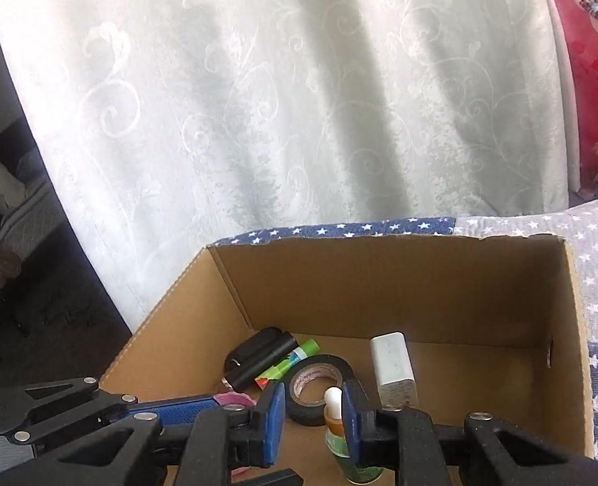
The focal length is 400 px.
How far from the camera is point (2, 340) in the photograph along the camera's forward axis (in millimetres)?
1614

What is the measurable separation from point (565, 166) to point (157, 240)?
1.034 metres

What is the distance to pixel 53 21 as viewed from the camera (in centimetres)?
35.9

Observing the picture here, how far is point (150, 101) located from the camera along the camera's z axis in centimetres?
49.4

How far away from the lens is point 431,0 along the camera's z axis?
785 mm

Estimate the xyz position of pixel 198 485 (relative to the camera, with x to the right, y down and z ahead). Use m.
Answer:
(-0.017, 0.039, 0.057)

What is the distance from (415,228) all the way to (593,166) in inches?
40.87

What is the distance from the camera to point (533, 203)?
101.0 centimetres

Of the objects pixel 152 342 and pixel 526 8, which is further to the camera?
pixel 526 8

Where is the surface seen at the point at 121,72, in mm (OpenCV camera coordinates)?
(-223, -221, 450)

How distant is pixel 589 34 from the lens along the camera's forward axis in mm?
884

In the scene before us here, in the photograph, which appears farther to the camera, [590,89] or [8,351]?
[8,351]

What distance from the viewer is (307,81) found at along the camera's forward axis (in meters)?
0.833

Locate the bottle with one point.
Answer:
[339, 445]

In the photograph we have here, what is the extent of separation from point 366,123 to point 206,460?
901mm

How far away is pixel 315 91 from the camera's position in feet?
2.791

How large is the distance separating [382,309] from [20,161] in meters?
2.441

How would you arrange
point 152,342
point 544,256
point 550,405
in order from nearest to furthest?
point 550,405, point 544,256, point 152,342
